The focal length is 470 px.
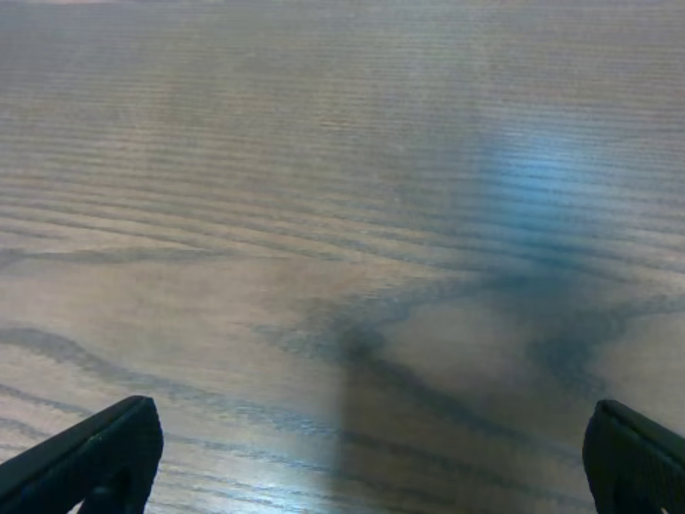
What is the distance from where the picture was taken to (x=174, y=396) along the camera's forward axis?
214 millimetres

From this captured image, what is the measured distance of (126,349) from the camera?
228 mm

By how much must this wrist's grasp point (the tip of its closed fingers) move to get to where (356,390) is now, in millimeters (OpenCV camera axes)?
(2, 24, 106)

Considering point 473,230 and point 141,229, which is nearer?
point 473,230

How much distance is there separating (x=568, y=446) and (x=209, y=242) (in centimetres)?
19.0

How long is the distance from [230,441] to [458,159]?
6.80 inches

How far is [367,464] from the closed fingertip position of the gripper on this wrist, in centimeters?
10.7

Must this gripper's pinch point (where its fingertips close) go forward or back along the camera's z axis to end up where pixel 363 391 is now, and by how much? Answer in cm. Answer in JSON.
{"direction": "forward", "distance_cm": 10.5}

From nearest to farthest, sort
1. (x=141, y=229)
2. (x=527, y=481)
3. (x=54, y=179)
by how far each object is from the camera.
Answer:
(x=527, y=481) < (x=141, y=229) < (x=54, y=179)

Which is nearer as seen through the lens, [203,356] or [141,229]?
[203,356]

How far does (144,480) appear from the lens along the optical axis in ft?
0.306

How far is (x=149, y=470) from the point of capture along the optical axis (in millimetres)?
95

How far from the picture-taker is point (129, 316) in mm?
234

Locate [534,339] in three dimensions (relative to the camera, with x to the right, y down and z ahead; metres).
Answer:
(0.083, 0.035, 0.196)

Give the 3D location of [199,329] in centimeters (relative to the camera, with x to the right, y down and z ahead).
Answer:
(-6.8, 3.4, 22.5)

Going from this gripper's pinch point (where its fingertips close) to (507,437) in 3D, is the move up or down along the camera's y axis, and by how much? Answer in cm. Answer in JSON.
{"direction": "down", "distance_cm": 3.9}

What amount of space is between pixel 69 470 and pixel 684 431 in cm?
20.5

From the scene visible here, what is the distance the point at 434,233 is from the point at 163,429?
15.3 cm

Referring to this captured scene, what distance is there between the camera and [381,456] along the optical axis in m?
0.189

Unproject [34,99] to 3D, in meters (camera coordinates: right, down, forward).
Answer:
(-0.198, -0.102, 0.308)

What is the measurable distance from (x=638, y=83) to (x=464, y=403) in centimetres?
19.1

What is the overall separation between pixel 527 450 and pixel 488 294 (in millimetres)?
66

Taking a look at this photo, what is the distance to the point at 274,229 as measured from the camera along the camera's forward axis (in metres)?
0.239

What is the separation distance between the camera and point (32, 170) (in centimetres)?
28.3

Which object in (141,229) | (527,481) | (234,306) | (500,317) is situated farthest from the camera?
(141,229)

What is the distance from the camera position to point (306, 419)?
200 mm

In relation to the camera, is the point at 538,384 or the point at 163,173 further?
the point at 163,173
